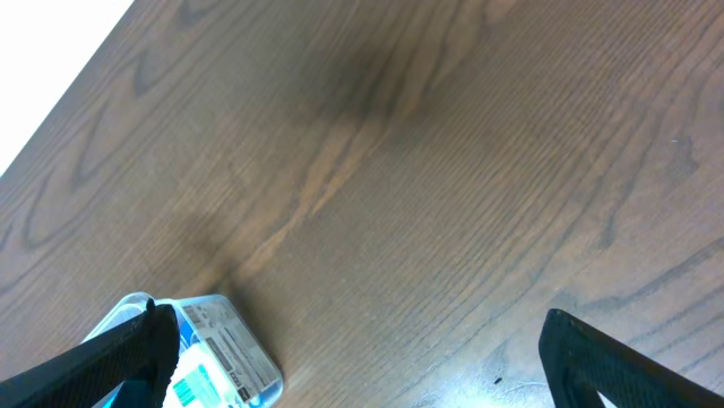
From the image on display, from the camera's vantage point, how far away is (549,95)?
279mm

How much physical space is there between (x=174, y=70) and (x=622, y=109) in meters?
0.424

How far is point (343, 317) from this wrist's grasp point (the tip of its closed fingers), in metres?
0.229

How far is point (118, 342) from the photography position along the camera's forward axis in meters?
0.076

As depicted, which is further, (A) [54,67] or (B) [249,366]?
(A) [54,67]

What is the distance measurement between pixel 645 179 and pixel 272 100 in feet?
1.033

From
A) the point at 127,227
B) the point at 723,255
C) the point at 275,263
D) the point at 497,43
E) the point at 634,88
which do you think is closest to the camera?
the point at 723,255

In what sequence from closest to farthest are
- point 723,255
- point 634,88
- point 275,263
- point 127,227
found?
point 723,255 → point 634,88 → point 275,263 → point 127,227

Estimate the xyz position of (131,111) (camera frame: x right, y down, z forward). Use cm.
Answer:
(-25.8, -10.3, 41.5)

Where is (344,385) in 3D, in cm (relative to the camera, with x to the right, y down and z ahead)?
(-1.2, 15.4, 30.8)

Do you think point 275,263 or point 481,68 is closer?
point 481,68

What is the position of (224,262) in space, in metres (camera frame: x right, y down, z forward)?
(-0.131, 0.058, 0.357)

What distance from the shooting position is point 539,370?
0.264 meters

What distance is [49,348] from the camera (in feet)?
1.382

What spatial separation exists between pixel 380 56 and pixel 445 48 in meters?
0.056

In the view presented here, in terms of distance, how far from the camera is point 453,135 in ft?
0.983

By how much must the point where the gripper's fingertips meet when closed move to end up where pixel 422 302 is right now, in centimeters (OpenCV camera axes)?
(5.1, 4.5, 20.0)

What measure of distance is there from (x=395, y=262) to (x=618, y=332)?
0.163m

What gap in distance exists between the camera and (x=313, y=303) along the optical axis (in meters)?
0.324

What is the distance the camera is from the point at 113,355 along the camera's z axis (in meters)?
0.073

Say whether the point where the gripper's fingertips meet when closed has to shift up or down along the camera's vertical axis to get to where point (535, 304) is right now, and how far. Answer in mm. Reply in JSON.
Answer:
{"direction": "down", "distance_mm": 40}

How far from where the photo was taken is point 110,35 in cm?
43.6

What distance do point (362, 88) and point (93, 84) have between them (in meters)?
0.344

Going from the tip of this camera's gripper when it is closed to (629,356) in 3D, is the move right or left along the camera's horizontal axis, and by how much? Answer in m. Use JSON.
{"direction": "right", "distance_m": 0.051}

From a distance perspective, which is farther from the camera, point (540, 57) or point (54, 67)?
point (54, 67)

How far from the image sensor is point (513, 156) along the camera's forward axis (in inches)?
11.16

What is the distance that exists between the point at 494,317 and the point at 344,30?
281 millimetres
